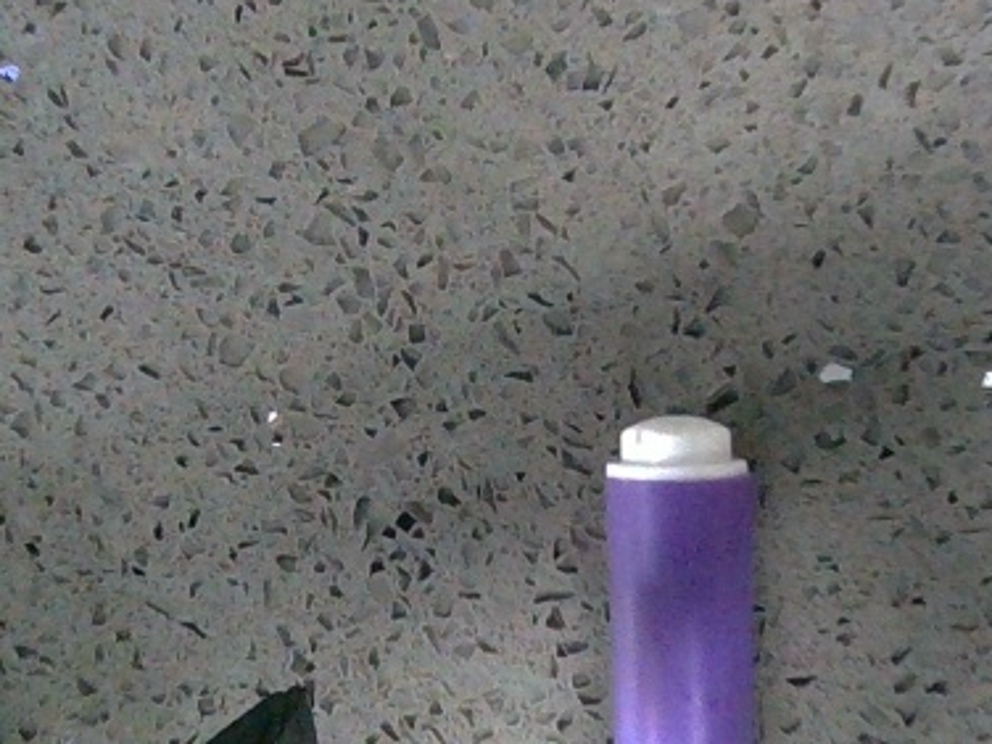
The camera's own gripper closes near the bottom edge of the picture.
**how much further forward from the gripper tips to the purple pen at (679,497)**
19 mm

